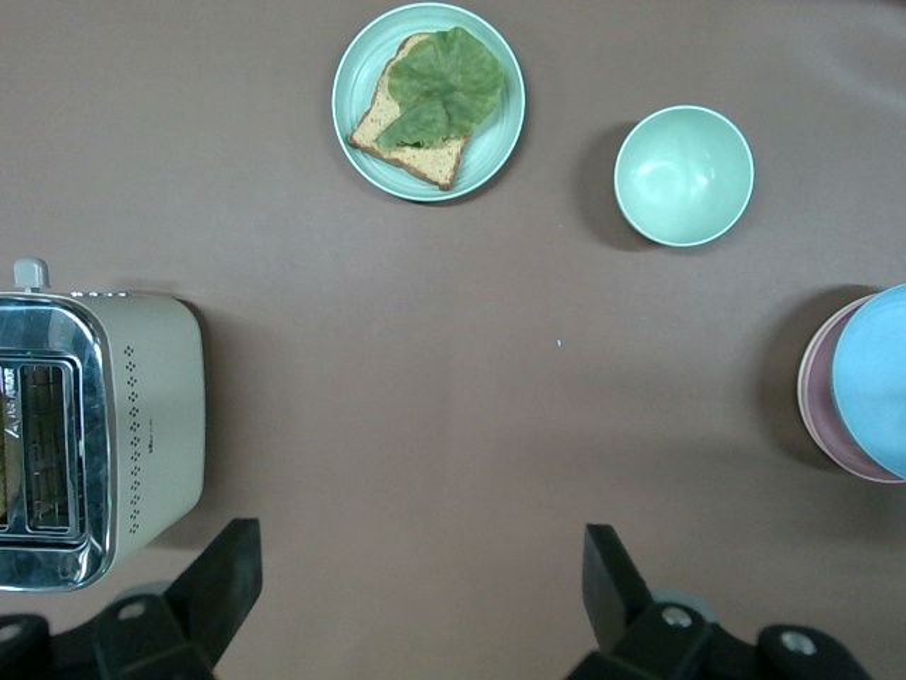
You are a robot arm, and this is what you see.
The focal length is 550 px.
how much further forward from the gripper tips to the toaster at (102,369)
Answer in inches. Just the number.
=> 11
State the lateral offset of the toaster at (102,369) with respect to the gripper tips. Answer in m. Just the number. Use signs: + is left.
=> 0.28
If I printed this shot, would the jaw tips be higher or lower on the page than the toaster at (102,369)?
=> lower
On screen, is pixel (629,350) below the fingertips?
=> no
